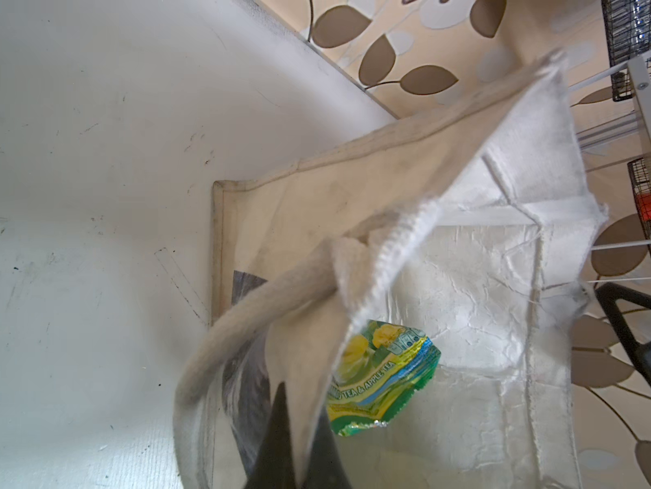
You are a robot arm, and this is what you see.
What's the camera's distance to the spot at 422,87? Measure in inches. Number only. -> 24.0
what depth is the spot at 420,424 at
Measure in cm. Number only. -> 26.2
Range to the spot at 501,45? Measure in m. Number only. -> 0.527
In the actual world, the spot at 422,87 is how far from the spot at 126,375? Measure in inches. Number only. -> 27.1
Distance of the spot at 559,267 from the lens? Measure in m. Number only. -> 0.238
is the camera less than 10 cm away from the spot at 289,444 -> yes
